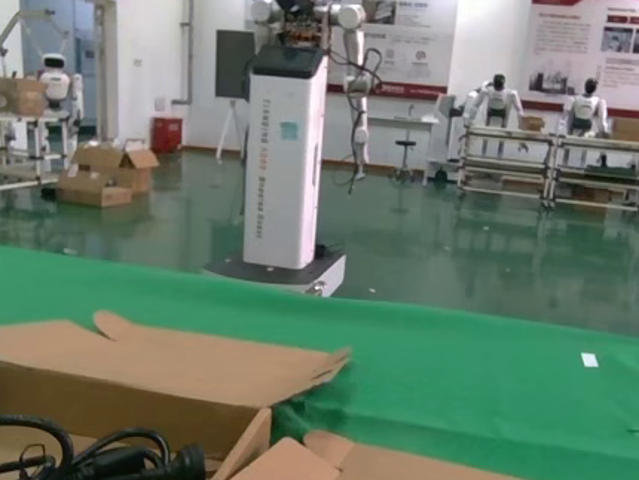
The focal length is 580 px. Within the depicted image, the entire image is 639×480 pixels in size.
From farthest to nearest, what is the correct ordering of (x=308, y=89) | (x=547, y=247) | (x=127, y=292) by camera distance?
1. (x=547, y=247)
2. (x=308, y=89)
3. (x=127, y=292)

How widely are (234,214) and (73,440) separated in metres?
4.33

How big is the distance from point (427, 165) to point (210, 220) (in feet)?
8.90

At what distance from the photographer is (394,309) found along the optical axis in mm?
781

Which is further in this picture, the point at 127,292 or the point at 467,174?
the point at 467,174

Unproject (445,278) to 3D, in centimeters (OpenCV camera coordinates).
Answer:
(77.2, 23.7, 351.3)

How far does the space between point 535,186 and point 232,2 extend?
3.98 m

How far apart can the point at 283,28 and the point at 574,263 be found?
8.428 ft

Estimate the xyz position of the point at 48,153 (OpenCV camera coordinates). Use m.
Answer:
(-2.330, -0.741, 5.274)

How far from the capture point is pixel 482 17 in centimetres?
609.4

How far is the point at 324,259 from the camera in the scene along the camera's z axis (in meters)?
2.90

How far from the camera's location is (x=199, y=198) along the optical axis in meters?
5.20

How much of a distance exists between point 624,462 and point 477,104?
18.619 feet

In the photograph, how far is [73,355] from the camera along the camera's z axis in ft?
1.83

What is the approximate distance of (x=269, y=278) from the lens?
2.56 meters

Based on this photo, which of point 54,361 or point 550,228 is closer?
point 54,361

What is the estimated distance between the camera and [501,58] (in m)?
6.11

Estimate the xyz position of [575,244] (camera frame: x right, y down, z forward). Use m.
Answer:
(2.016, 0.033, 4.414)

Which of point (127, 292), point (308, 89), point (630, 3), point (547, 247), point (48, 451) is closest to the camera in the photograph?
point (48, 451)

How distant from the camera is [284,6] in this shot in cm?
254.6

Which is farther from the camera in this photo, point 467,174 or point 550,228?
point 467,174

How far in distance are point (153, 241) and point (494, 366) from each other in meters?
3.57

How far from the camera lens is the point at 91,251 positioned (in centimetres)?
370.3
